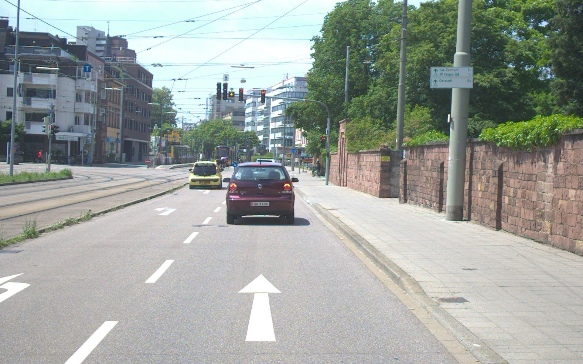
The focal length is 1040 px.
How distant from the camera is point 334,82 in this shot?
75.2m

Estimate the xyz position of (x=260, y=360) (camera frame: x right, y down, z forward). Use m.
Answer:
(-0.23, 1.39, 7.99)

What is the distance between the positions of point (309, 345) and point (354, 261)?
6859 mm

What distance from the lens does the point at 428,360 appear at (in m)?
8.10

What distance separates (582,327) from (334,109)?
6578 centimetres

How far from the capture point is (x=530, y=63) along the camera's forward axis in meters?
64.7

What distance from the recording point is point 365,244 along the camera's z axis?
18227mm

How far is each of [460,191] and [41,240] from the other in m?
10.5

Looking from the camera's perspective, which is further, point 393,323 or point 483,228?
point 483,228

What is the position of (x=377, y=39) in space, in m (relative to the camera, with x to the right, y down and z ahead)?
(6.37, -9.98, 75.43)

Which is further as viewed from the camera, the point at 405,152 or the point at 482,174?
the point at 405,152

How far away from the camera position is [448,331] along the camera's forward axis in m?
9.24

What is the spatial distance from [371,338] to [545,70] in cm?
5989

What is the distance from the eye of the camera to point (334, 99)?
75730 mm

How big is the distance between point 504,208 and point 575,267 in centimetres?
756

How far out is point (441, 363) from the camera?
26.0ft

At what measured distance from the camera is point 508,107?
206 feet

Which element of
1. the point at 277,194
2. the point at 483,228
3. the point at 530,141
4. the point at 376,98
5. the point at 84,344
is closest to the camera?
the point at 84,344

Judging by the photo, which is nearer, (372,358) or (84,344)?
(372,358)

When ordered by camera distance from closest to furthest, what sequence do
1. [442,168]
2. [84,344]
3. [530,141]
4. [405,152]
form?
[84,344]
[530,141]
[442,168]
[405,152]

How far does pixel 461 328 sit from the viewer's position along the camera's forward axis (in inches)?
370

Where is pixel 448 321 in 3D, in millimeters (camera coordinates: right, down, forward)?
(1492, 1332, 9728)

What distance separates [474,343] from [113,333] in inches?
122
